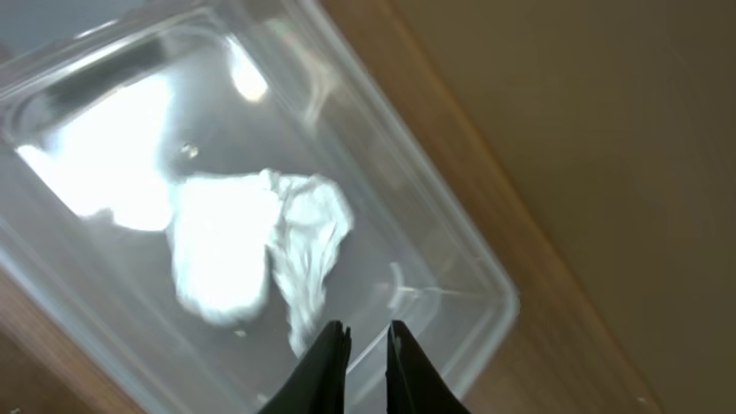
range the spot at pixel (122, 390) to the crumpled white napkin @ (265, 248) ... 12.6 centimeters
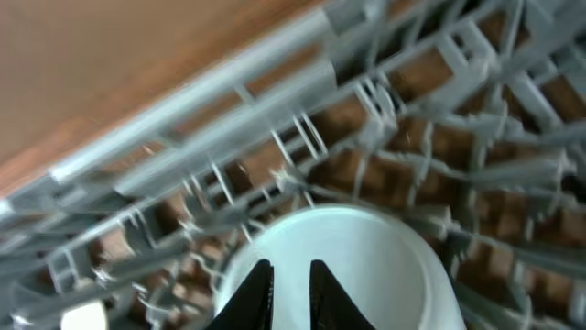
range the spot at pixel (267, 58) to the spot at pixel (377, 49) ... 8.8 centimeters
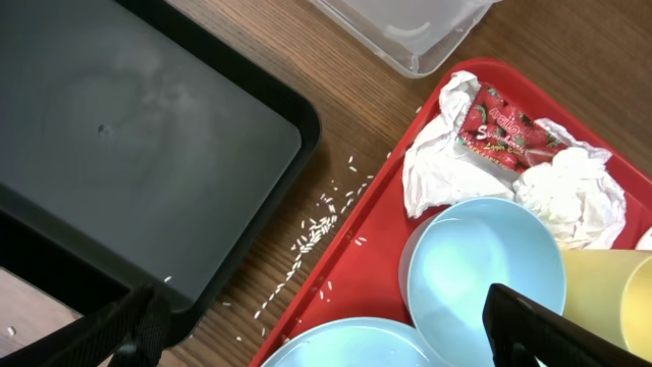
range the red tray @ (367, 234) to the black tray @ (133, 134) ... 19.0 centimeters
